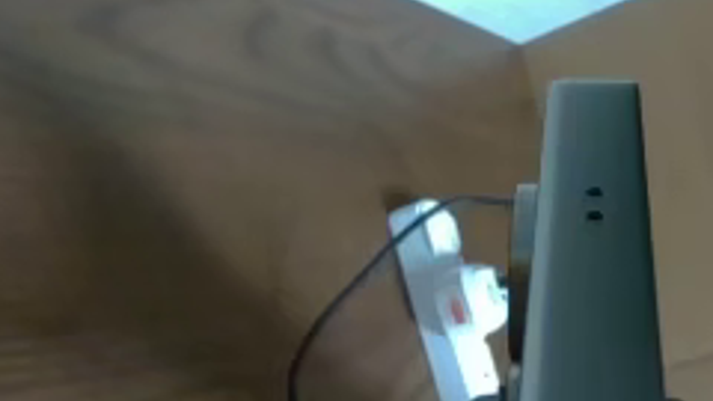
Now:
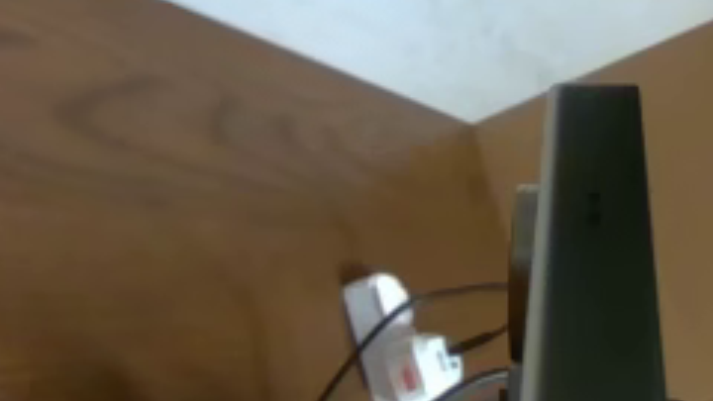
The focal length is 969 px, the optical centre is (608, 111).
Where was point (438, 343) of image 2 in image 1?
[487, 274]
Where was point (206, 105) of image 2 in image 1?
[241, 18]
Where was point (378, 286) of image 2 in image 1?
[425, 214]
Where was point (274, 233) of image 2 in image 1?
[315, 155]
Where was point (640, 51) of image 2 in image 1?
out of view
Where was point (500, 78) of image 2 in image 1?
out of view
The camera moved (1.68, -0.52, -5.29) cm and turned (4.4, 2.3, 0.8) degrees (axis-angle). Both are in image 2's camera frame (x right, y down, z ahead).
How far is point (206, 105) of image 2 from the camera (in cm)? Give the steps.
Match in image 1: (241, 18)
Lens distortion: small
With the camera's turn undone = (241, 18) rotated by (-4.4, -2.3, -0.8) degrees = (197, 97)
Parallax in x = 197 − 206 = -9 px, too small to triangulate
Depth by eye ≈ 67.1 cm
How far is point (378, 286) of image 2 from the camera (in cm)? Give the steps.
Match in image 1: (425, 214)
Lens distortion: small
With the camera's turn undone = (425, 214) rotated by (-4.4, -2.3, -0.8) degrees = (384, 294)
Parallax in y = 294 − 286 = 8 px, too small to triangulate
Depth by eye ≈ 74.8 cm
